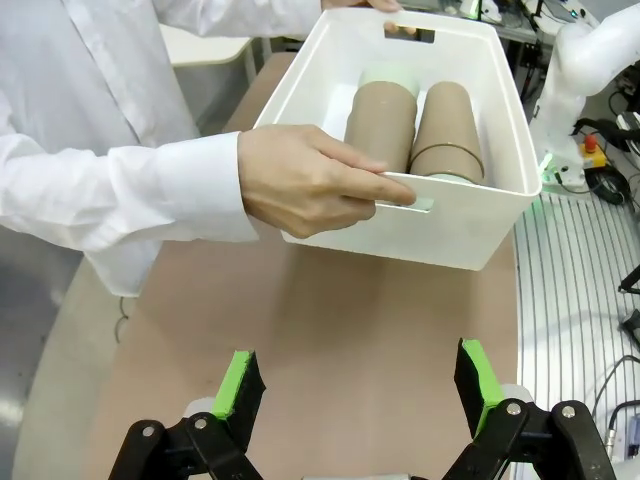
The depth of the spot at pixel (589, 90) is 56 cm.
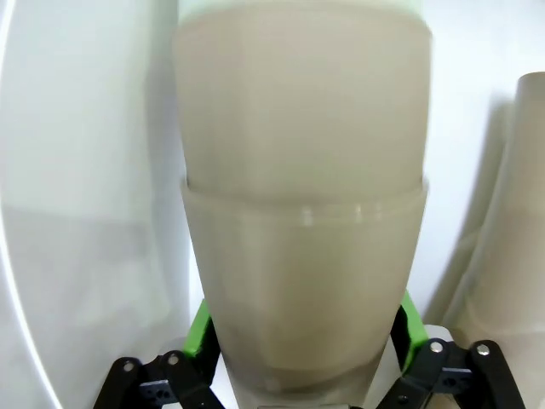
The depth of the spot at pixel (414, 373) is 8 cm.
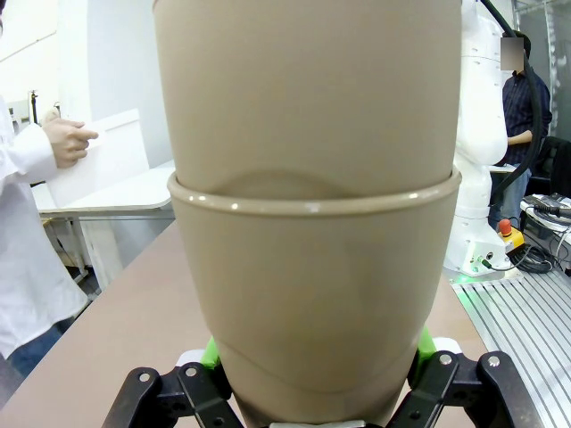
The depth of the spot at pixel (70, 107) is 163 cm.
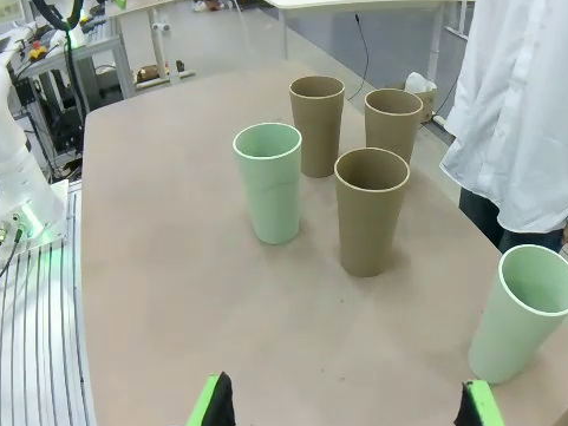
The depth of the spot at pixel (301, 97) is 63 cm.
